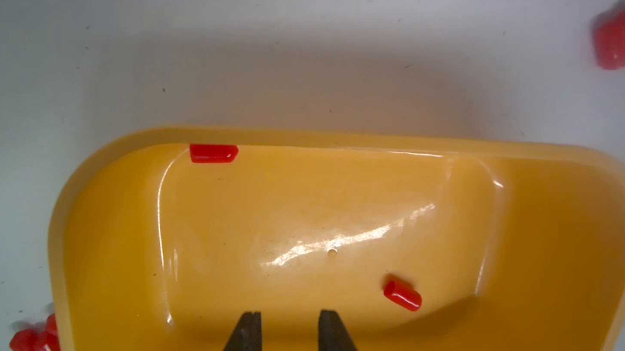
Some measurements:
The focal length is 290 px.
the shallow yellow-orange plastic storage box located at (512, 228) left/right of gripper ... right
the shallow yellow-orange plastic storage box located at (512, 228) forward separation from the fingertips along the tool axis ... 0.08 m
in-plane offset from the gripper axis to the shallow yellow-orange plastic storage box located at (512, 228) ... right 0.14 m and down 0.03 m
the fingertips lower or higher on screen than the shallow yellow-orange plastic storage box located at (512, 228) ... lower
